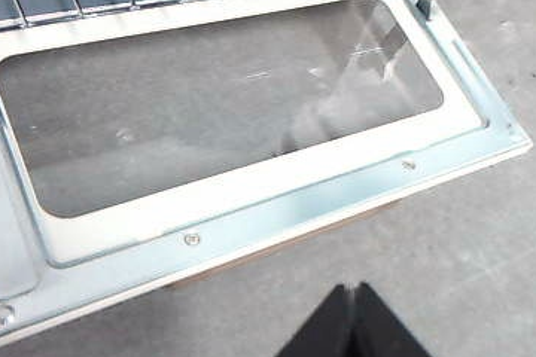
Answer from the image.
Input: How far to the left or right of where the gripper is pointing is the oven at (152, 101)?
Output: left by 0.113 meters
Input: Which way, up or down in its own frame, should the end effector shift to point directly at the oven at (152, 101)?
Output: down
